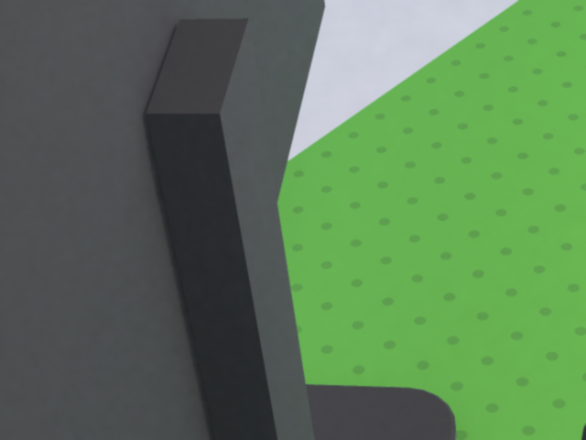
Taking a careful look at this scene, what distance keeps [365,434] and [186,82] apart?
285 mm

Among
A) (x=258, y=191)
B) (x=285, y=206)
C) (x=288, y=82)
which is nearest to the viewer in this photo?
(x=258, y=191)

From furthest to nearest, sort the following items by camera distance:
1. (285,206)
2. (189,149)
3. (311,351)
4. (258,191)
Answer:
(285,206)
(311,351)
(258,191)
(189,149)

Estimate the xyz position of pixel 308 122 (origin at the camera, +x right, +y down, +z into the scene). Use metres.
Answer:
(0.022, -0.145, 2.488)

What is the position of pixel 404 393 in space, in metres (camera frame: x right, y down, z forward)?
(0.054, 0.084, 0.813)

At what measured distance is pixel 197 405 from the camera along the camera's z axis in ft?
2.072

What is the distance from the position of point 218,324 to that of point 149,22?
0.389ft

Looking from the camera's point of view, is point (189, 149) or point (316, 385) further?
point (316, 385)

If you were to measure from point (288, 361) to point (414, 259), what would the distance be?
24.3 centimetres

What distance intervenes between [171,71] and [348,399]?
290 mm

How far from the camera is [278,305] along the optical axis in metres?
0.648

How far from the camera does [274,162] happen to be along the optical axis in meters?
0.768

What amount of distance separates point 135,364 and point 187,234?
0.058m

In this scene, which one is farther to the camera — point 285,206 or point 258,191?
point 285,206

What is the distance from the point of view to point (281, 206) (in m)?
0.948

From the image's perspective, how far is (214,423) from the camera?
64.9 cm

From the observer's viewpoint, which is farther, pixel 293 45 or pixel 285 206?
pixel 285 206

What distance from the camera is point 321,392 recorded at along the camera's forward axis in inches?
32.29

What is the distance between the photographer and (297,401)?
0.688 m

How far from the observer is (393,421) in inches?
31.52

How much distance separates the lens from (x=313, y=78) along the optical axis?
2.572 meters

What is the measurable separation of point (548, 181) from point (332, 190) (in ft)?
0.398

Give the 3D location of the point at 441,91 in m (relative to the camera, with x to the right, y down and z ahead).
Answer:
(0.090, -0.078, 1.013)
